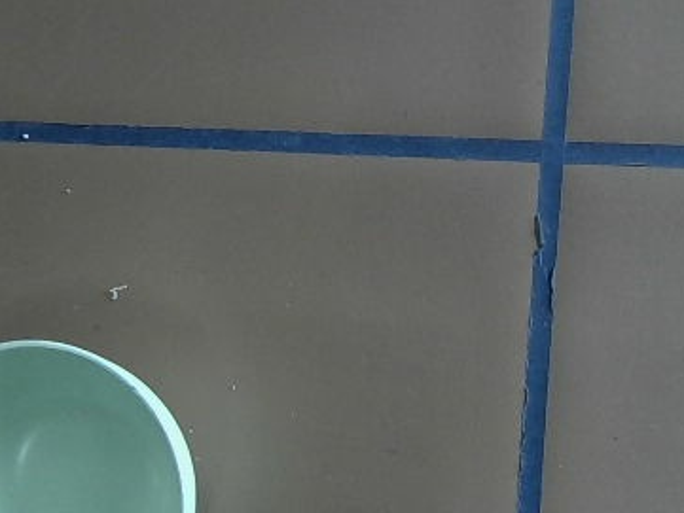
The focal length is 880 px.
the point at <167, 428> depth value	14 inches
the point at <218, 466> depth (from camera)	16 inches
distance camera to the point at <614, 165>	15 inches
